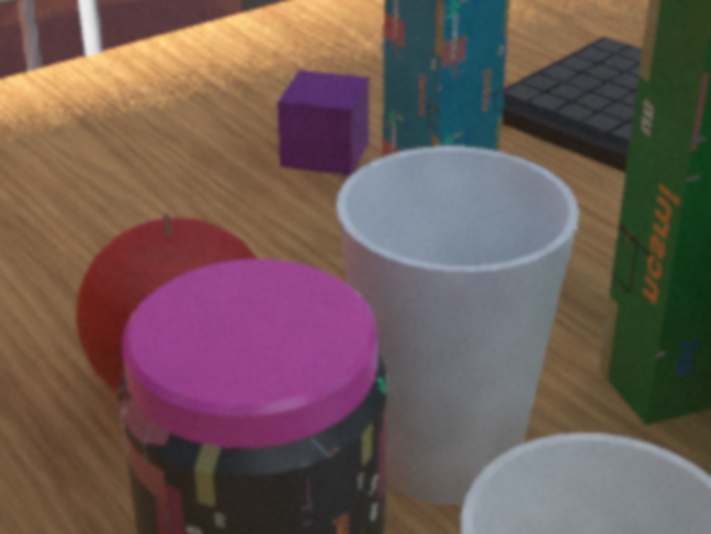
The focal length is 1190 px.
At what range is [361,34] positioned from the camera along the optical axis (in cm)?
82.7

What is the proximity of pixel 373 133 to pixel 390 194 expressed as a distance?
0.862ft

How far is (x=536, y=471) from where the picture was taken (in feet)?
1.14

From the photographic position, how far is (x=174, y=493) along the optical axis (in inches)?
13.00

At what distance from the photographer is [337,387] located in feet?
1.05

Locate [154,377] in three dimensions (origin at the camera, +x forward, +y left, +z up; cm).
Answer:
(32.1, 5.4, -2.9)

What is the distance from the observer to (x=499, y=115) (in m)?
0.54

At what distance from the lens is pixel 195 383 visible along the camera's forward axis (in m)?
0.32

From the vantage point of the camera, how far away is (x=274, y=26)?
839 mm

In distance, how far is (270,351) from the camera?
0.33 meters

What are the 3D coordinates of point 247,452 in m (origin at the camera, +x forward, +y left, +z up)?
(0.320, 0.029, -0.049)

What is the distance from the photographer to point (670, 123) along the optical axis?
1.400ft

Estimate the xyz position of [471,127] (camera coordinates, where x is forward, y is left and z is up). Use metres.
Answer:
(0.531, -0.052, 0.063)
